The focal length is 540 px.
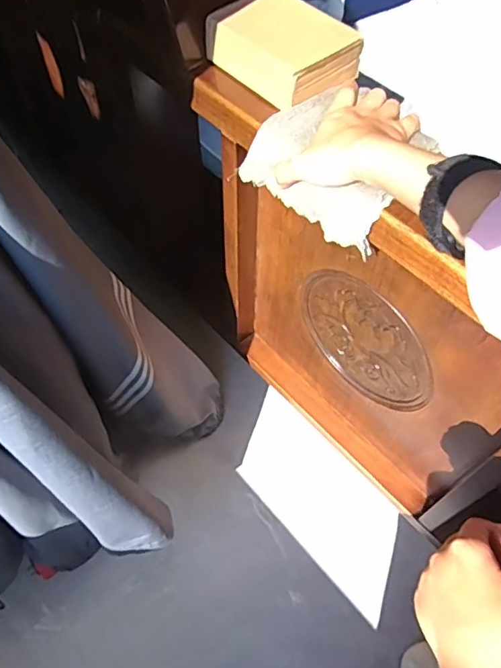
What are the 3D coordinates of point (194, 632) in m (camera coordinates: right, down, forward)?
(-0.082, 0.437, 0.786)

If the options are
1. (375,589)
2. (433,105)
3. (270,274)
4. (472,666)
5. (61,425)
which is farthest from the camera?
(433,105)

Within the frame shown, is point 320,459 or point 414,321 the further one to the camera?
point 320,459

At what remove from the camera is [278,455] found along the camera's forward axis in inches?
35.35

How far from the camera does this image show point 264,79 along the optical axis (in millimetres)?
486

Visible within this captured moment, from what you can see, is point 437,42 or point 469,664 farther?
point 437,42

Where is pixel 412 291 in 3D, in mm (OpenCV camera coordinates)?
(157, -41, 517)

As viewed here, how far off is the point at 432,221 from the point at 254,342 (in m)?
0.550

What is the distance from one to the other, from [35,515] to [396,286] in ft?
1.495

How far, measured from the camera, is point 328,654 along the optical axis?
2.536 feet

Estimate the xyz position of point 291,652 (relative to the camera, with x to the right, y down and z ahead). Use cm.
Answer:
(5.9, 45.9, 77.7)

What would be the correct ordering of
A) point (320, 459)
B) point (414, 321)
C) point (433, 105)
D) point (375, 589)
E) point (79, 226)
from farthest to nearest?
point (433, 105), point (79, 226), point (320, 459), point (375, 589), point (414, 321)

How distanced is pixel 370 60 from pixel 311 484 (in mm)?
963

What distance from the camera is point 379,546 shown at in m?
0.816

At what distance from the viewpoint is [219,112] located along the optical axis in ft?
1.706

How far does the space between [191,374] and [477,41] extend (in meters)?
0.929

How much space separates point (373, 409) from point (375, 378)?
0.068m

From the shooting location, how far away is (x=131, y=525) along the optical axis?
1.998 feet

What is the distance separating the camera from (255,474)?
2.910 ft

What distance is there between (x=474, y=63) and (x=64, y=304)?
1.092 metres

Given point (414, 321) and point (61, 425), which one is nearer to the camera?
point (61, 425)

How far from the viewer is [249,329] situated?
0.848m

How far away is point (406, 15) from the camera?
44.53 inches
